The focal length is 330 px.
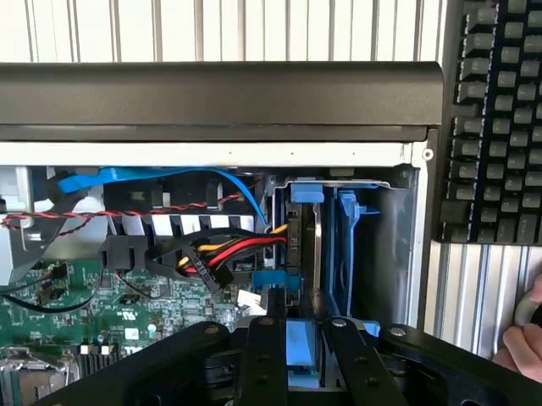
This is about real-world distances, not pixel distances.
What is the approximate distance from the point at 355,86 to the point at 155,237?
17.0 centimetres

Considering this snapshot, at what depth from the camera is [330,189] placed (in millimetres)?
202

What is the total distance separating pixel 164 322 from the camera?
33.2cm

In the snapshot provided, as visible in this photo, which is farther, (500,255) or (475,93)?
(500,255)

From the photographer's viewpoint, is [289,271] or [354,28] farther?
[354,28]

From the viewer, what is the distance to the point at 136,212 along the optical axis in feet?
0.740

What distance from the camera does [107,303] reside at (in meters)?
0.330

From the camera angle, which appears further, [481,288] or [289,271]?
[481,288]

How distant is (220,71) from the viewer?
150 mm

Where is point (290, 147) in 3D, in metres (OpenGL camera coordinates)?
(0.009, 0.027, -0.152)

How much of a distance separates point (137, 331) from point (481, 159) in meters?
0.362

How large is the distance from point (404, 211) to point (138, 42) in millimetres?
292

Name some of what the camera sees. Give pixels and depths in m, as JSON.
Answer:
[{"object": "keyboard", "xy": [495, 119], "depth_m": 0.279}, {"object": "disk", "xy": [306, 244], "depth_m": 0.179}]

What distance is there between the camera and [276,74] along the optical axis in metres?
0.149

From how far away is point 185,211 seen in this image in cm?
22.3

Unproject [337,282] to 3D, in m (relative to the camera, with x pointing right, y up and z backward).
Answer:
(0.044, -0.051, -0.222)

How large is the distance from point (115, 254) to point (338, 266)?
0.523 feet

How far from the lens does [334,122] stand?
149 millimetres
